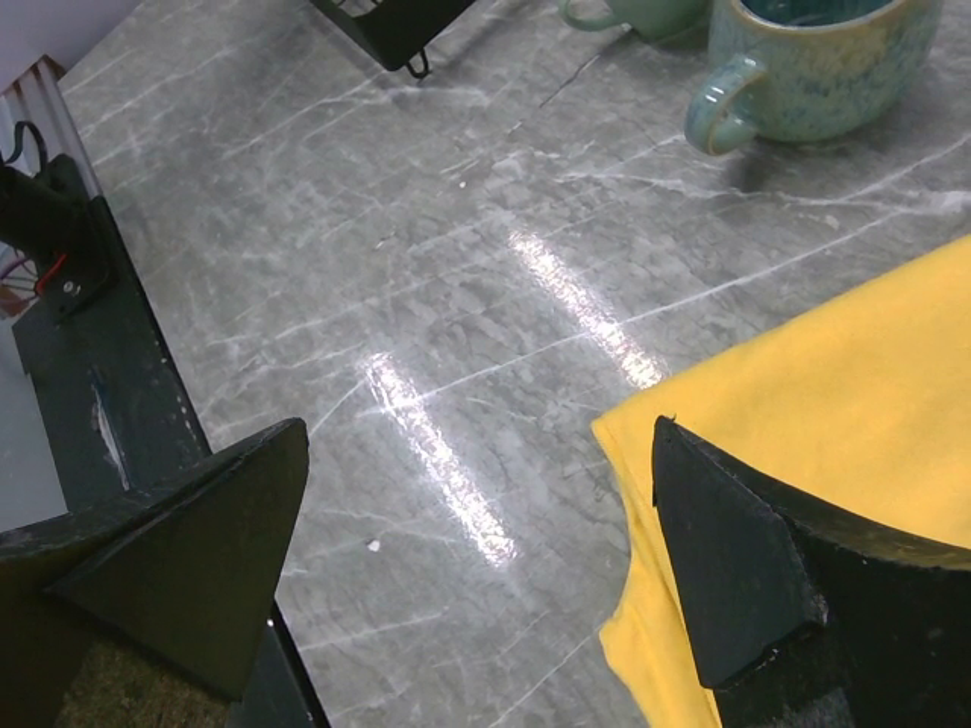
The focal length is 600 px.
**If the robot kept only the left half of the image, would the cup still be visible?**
no

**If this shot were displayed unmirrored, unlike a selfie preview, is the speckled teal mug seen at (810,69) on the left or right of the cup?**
right

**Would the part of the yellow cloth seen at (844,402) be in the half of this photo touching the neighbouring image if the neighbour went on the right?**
yes

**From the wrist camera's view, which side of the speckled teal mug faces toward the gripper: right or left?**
left

